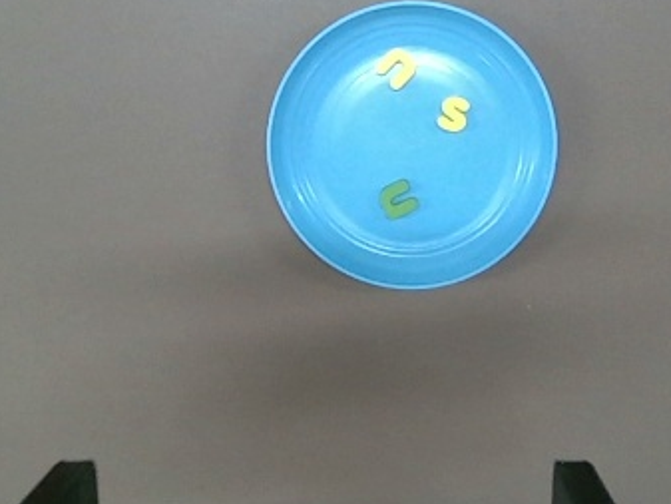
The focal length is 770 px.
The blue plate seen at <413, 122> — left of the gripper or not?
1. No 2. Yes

1

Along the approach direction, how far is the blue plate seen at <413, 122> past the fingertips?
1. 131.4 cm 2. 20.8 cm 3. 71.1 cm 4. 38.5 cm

4

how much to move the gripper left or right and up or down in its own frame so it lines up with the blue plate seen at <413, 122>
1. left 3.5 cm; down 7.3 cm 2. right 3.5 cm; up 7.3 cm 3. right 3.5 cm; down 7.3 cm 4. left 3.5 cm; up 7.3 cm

2

